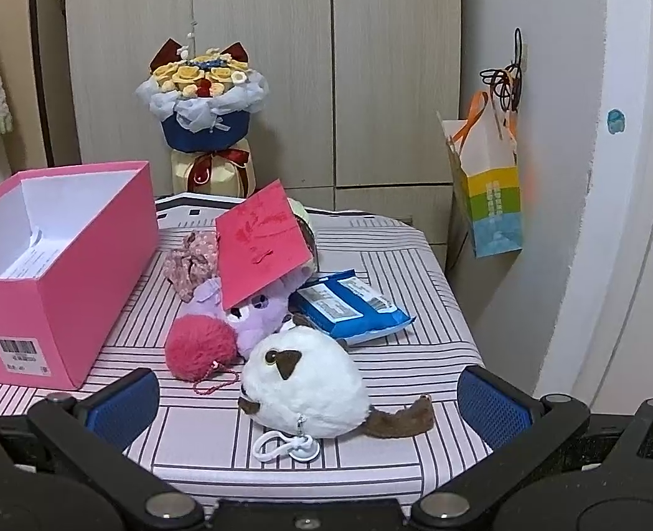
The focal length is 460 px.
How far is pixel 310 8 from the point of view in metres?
1.041

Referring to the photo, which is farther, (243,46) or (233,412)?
(243,46)

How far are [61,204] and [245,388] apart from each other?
0.424 meters

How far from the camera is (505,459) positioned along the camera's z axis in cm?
6.5

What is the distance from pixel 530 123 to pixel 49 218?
847 mm

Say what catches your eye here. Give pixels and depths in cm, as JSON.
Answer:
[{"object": "white plush", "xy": [307, 384], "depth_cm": 28.5}]

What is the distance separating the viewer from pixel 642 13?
49.0cm

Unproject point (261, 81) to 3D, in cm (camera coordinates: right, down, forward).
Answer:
(-14.1, -40.2, 95.7)

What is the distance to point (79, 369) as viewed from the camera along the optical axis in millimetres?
341

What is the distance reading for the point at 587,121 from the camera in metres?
0.607

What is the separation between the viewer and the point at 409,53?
111.5 cm

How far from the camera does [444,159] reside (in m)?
1.265

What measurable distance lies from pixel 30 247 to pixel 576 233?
0.823 metres

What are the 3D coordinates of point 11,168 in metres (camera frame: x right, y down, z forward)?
(-1.013, -0.316, 1.226)

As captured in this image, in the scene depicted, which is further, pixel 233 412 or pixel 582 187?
pixel 582 187

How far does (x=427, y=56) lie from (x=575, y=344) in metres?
0.810

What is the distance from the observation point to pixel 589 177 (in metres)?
0.621

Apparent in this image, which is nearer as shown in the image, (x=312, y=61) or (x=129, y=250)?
(x=129, y=250)
